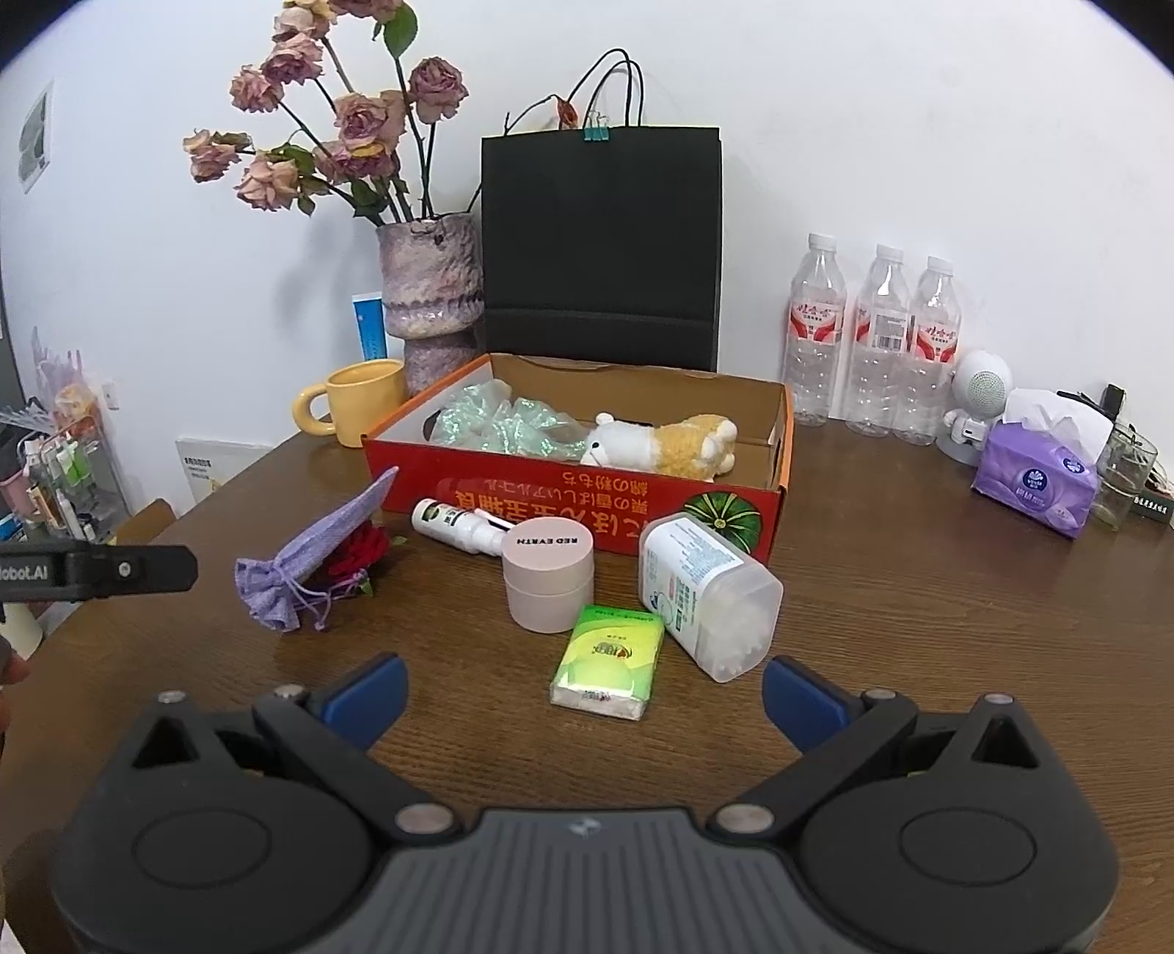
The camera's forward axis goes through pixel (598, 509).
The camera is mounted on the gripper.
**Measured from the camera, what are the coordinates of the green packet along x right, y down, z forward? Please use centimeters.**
(1.1, 7.1, 28.7)

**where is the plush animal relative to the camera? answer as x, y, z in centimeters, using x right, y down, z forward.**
(8.5, -6.4, 42.8)

